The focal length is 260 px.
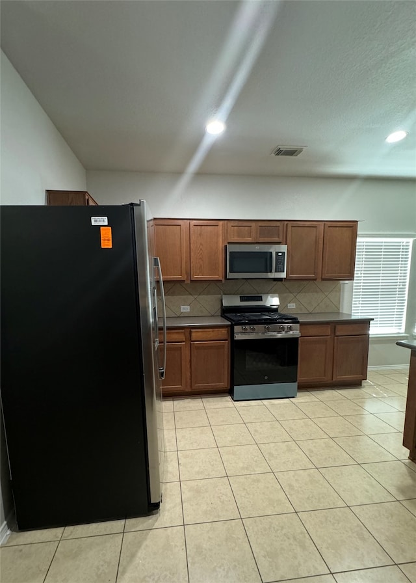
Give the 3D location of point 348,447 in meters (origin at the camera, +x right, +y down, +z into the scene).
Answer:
(1.22, 1.35, 2.24)

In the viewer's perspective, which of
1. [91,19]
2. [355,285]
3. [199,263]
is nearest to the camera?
[91,19]

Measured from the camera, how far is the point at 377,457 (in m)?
2.13

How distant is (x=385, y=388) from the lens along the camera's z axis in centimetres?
339

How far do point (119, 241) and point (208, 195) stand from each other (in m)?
2.37

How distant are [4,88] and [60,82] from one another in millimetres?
371

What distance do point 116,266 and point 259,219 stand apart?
7.96 ft

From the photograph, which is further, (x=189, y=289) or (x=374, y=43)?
(x=189, y=289)

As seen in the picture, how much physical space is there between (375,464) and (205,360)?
1796mm

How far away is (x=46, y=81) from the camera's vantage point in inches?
67.4

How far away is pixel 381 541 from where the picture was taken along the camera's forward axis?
56.9 inches

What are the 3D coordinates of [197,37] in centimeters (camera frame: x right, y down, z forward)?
(-6, -139, 141)

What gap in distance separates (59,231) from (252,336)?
2.26 m

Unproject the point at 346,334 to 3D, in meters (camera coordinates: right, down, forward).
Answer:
(1.77, 0.54, 3.29)

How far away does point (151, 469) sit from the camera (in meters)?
1.58

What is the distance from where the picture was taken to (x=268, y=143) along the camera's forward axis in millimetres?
2613

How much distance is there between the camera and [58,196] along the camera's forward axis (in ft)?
6.65

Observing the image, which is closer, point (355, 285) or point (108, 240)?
point (108, 240)

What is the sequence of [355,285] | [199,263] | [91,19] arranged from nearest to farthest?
1. [91,19]
2. [199,263]
3. [355,285]

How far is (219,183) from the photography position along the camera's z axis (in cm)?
349

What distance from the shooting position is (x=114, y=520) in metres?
1.59

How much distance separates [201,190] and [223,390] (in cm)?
263

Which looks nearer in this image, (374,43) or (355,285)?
(374,43)
